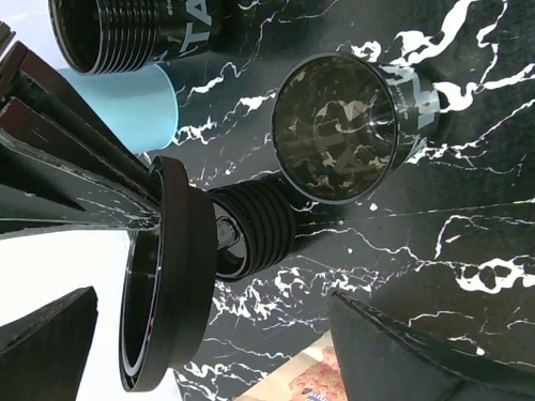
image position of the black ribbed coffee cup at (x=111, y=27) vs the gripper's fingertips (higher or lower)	Higher
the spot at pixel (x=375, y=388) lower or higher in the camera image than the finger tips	Lower
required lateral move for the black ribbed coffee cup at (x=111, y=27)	Left
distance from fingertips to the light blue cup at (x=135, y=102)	0.367 m
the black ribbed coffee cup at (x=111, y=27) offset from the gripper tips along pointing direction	0.244 m
